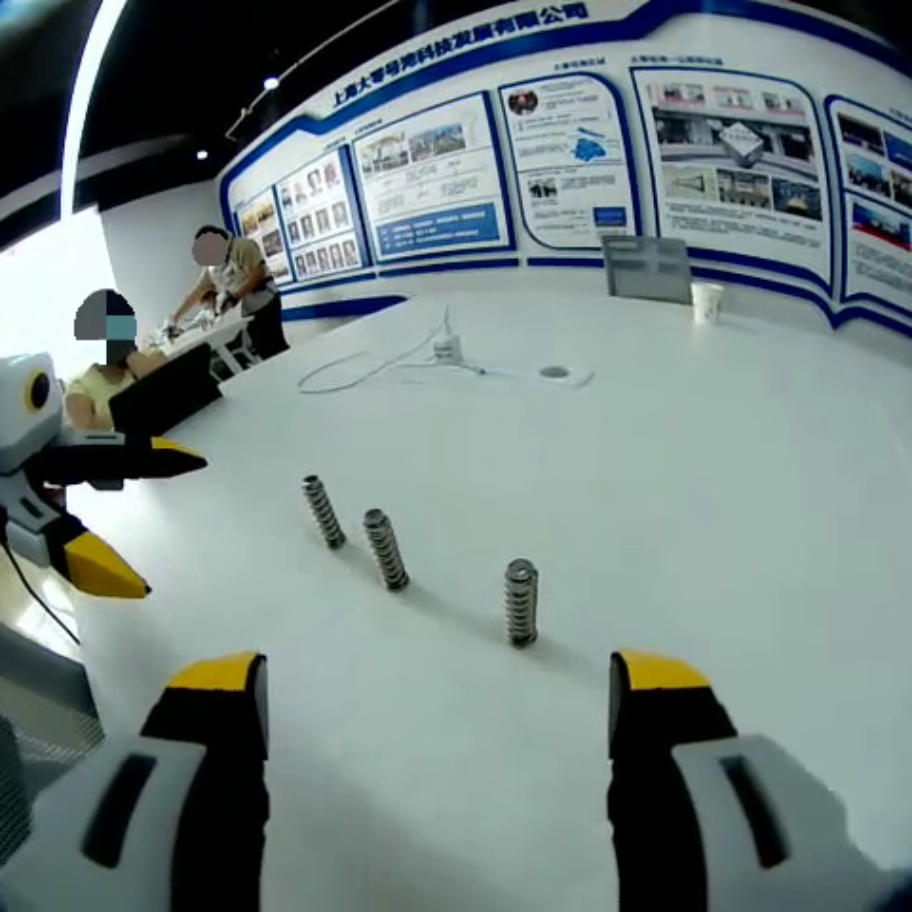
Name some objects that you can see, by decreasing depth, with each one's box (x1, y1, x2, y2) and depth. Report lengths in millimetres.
gray mesh chair: [602, 236, 692, 306], 1470 mm
white paper cup: [692, 283, 724, 325], 613 mm
white power strip: [298, 308, 595, 393], 564 mm
metal spring: [302, 475, 346, 549], 267 mm
metal spring: [365, 509, 408, 591], 219 mm
metal spring: [505, 559, 538, 648], 169 mm

